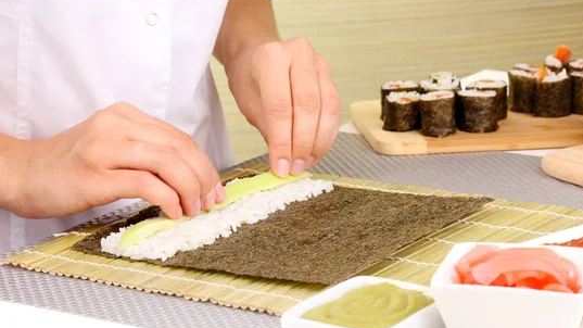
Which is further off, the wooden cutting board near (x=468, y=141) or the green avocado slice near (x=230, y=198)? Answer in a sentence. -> The wooden cutting board is the more distant one.
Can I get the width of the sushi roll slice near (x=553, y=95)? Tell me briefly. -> 1.2 inches, roughly.
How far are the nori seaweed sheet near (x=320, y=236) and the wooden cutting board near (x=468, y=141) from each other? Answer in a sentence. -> That's roughly 11.3 inches.
